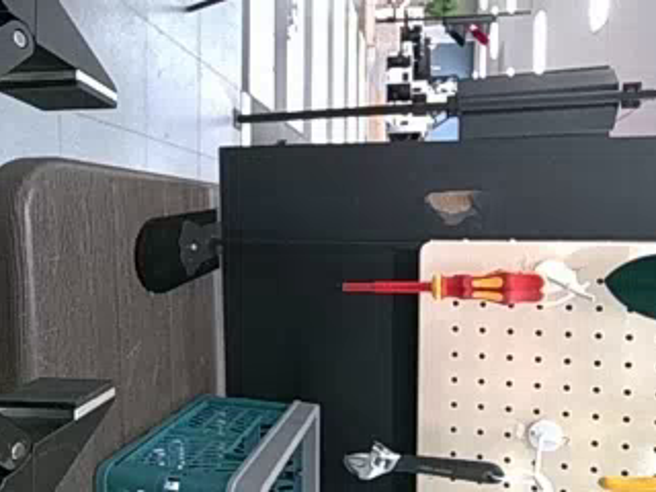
Is the point at <179, 326> at less than 24 centimetres from the camera? (Y/N)
N
Estimate the real-world distance between the red-and-yellow screwdriver at <468, 288> and the point at <183, 275>. No need to be exact. Write numbers in words.
thirty-one centimetres
Need to know how much deeper the point at <476, 234> is than the wrench at <427, 466>. No need to be exact. Write numbers in words.
ten centimetres
Which object, the point at <534, 83> or the point at <380, 363>, has more distance to the camera?
the point at <534, 83>
Find the distance between the red-and-yellow screwdriver at <468, 288> and the camera. No need to be exact. Write numbers in words.
forty-four centimetres
Now determine: the point at <183, 275> or the point at <265, 372>, which is farther from the camera?
the point at <265, 372>
